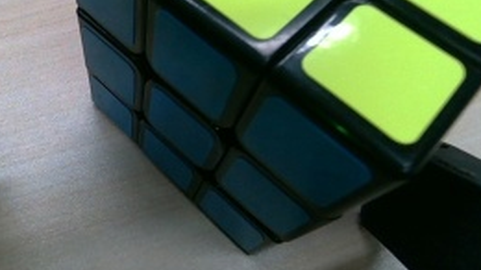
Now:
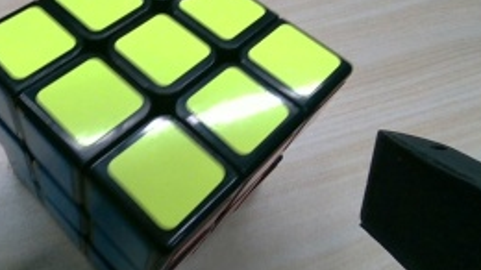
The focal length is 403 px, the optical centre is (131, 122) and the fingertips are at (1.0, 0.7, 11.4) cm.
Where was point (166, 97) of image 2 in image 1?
out of view
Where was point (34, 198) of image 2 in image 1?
[123, 135]
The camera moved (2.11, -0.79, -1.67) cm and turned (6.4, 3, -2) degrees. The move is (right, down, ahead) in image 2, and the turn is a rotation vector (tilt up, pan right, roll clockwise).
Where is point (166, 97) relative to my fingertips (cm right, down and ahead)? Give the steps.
In image 1: out of view, so can't triangulate
Depth by eye: about 7.2 cm
Right of the camera = (x - centre x) * depth / focal length = (166 - 131) * 7.2 / 403 = 0.6 cm
Down from the camera = (y - centre y) * depth / focal length = (97 - 122) * 7.2 / 403 = -0.4 cm
Offset = (right, down, depth) - fingertips = (0.6, -0.4, 7.2) - (1.0, 0.7, 11.4) = (-0.4, -1.1, -4.2) cm
Would the fingertips close on that exact spot? no
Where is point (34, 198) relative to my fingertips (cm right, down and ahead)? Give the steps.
In image 1: (123, 135)
Lens distortion: small
With the camera's turn undone = (123, 135) rotated by (-6.4, -3, 2) degrees = (100, 180)
Shift in x = 100 - 34 = 66 px
Pixels from centre = 100 - 131 = -31 px
Depth = (focal length * move right - pixels from centre * move ahead) / shift = (403 * 2.11 - (-31) * (-1.67)) / 66 = (850.33 - 51.77) / 66 = 798.56 / 66 = 12.1 cm
Right of the camera = (x - centre x) * depth / focal length = (34 - 131) * 12.1 / 403 = -2.9 cm
Down from the camera = (y - centre y) * depth / focal length = (198 - 122) * 12.1 / 403 = 2.3 cm
Offset = (right, down, depth) - fingertips = (-2.9, 2.3, 12.1) - (1.0, 0.7, 11.4) = (-3.9, 1.6, 0.7) cm
Would the fingertips close on that exact spot? maybe
